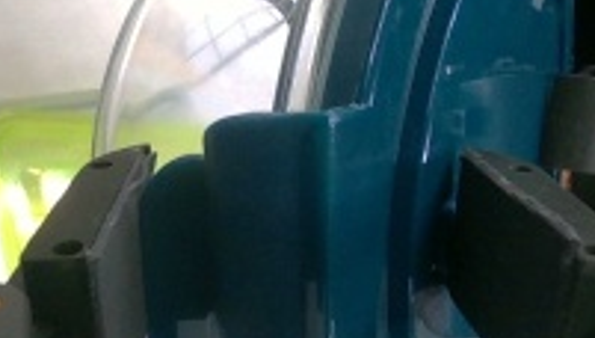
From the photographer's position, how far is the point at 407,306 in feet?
0.344

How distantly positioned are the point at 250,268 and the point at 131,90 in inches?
2.80

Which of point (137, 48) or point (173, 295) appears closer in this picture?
point (173, 295)

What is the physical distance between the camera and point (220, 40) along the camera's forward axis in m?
0.134

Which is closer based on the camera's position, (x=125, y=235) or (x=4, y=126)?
(x=125, y=235)

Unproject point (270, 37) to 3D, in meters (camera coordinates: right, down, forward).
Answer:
(-0.005, -0.024, 0.122)

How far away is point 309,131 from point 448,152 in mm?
44

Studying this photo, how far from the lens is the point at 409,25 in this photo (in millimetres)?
100

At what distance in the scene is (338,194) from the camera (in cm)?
8.6

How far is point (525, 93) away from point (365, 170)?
97mm

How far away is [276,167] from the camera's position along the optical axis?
86 mm

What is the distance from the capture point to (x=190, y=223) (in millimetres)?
99

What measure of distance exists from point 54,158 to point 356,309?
0.212 meters

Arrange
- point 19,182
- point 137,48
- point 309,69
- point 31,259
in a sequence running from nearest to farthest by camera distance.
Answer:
point 31,259 < point 309,69 < point 137,48 < point 19,182

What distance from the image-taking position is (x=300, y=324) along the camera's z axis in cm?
8.8

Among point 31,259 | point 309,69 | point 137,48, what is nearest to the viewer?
point 31,259

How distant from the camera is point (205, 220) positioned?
0.097 meters

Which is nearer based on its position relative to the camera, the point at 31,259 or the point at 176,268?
the point at 31,259

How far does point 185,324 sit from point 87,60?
0.929 ft

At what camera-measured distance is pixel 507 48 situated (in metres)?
0.158

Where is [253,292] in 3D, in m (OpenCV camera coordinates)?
(-0.006, 0.017, 0.089)

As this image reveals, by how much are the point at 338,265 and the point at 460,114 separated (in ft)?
0.173

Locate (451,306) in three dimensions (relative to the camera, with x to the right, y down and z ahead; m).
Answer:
(0.032, 0.029, 0.134)
